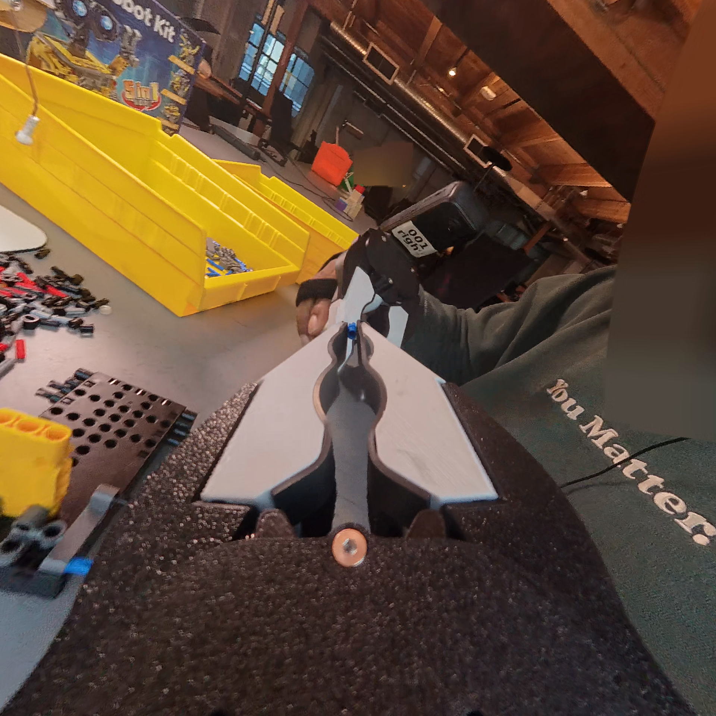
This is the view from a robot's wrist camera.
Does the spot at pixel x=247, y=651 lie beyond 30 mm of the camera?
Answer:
yes
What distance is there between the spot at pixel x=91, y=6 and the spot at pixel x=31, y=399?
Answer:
503 mm
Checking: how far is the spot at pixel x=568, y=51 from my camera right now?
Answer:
2936 mm
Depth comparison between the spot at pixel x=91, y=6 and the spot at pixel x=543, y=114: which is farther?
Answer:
the spot at pixel x=543, y=114
